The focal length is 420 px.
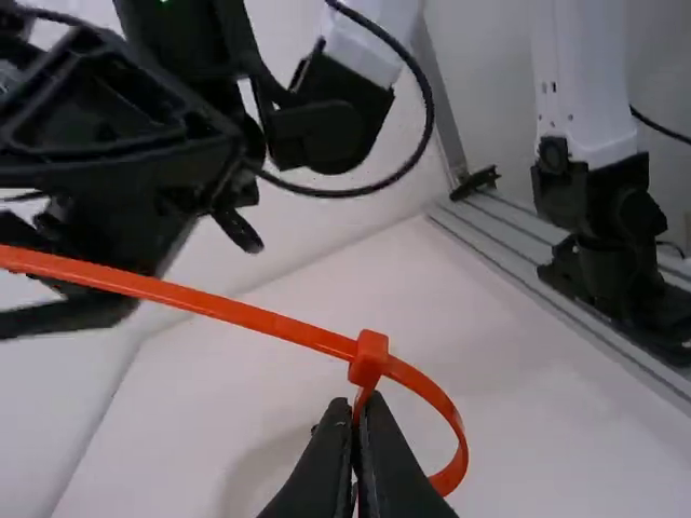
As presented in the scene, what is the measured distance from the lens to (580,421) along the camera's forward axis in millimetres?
361

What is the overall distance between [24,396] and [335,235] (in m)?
0.598

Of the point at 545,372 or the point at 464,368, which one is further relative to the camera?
the point at 464,368

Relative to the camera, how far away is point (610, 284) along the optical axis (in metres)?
0.385

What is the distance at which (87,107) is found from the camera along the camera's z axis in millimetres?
145

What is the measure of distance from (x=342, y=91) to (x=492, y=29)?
2.155 feet

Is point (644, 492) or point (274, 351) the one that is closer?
point (644, 492)

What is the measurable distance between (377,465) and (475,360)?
1.442 ft

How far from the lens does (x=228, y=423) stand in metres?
0.549

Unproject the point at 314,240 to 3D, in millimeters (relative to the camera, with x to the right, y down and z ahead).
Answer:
(-88, -51, 928)

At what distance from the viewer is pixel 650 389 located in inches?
14.14

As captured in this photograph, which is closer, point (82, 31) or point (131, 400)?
point (82, 31)

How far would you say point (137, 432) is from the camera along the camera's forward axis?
24.24 inches

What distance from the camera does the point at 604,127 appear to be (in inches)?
12.86

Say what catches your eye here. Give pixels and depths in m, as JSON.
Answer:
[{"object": "aluminium rail", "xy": [561, 313], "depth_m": 0.471}]

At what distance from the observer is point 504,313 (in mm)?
525

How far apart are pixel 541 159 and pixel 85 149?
0.346 metres

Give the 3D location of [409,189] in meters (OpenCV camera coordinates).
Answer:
(0.120, -0.161, 0.921)
